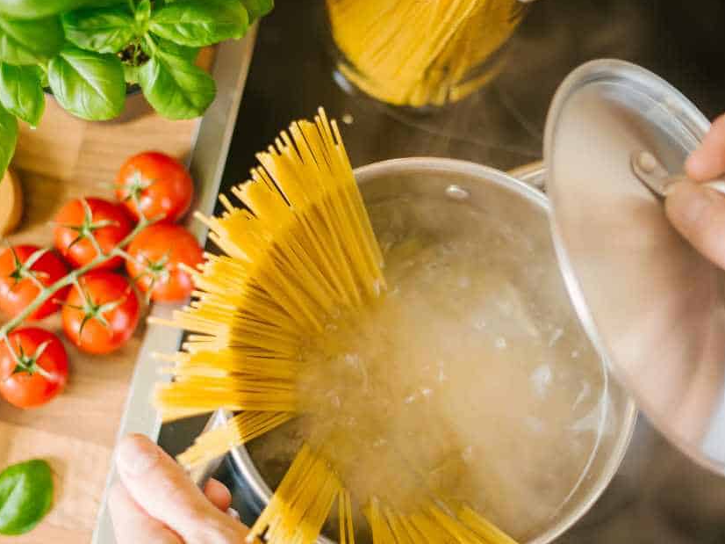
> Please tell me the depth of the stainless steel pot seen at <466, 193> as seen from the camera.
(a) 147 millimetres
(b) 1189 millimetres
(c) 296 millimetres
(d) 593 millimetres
(d) 593 millimetres
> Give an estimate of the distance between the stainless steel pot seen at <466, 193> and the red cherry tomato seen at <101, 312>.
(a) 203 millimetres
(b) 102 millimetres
(a) 203 millimetres
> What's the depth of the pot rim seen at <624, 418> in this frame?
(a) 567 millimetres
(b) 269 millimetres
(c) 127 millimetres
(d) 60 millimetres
(a) 567 millimetres
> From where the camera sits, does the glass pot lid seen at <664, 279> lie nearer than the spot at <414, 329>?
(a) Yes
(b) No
(a) Yes
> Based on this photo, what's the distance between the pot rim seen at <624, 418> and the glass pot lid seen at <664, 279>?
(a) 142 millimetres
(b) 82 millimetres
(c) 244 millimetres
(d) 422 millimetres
(b) 82 millimetres
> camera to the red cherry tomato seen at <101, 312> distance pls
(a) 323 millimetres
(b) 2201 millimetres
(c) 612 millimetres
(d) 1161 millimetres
(c) 612 millimetres
